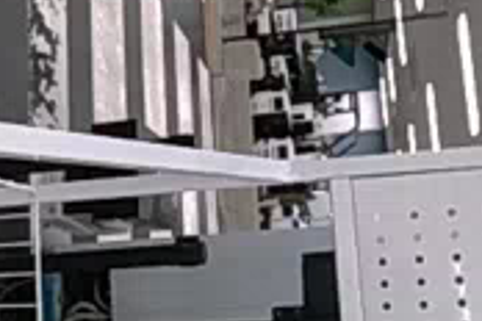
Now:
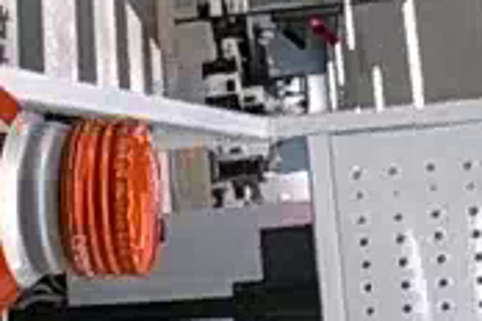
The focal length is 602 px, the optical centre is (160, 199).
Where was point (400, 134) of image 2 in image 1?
[421, 178]
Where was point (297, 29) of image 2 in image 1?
[347, 46]
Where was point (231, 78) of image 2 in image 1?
[279, 96]
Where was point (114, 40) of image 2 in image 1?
[162, 60]
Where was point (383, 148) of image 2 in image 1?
[404, 191]
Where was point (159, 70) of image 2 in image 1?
[206, 89]
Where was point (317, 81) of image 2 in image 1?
[367, 98]
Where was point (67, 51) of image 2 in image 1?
[115, 73]
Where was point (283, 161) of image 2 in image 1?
hidden
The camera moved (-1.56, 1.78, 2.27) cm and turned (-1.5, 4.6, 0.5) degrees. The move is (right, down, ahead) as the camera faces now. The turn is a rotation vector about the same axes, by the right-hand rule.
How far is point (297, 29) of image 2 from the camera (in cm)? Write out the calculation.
Match in image 1: (347, 46)
Lens distortion: small
Without the rotation = (347, 46) rotated by (1.5, -4.6, -0.5) degrees = (295, 31)
Parallax in x = 295 - 297 = -2 px, too small to triangulate
Estimated depth ~ 782.7 cm
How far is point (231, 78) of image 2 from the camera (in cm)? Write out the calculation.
Match in image 1: (279, 96)
Lens distortion: small
Without the rotation = (279, 96) rotated by (1.5, -4.6, -0.5) degrees = (229, 80)
Parallax in x = 229 - 231 = -2 px, too small to triangulate
Estimated depth ~ 903.5 cm
